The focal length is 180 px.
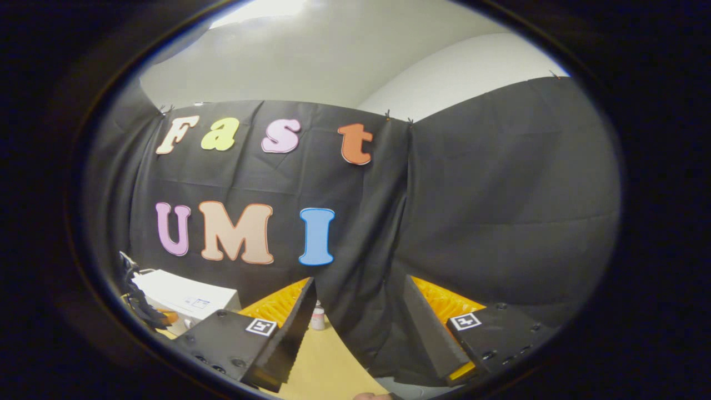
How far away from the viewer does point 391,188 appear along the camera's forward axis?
39.16 inches

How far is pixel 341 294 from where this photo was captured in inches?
36.30

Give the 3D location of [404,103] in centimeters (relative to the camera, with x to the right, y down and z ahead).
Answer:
(42.1, -100.3, 129.8)

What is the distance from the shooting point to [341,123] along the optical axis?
972 millimetres

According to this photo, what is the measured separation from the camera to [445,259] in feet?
2.239

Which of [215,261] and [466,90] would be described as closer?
[215,261]

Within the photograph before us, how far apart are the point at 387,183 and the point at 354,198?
0.219m

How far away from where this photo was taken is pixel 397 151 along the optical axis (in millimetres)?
1043

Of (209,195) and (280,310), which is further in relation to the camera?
(209,195)

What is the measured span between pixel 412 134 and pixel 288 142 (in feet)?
2.580

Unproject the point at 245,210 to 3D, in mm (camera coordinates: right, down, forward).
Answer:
(-528, 35, 732)

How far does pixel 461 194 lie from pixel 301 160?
80.0cm

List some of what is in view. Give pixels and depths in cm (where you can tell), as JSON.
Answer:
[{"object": "microwave oven", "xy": [183, 300]}, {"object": "bottle", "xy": [318, 316], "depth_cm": 67.2}]

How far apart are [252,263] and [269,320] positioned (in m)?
0.838

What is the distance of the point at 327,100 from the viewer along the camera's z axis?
2.145m

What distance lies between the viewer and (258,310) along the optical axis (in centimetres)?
8.1

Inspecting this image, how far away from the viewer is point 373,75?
61.99 inches

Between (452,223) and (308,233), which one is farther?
(308,233)
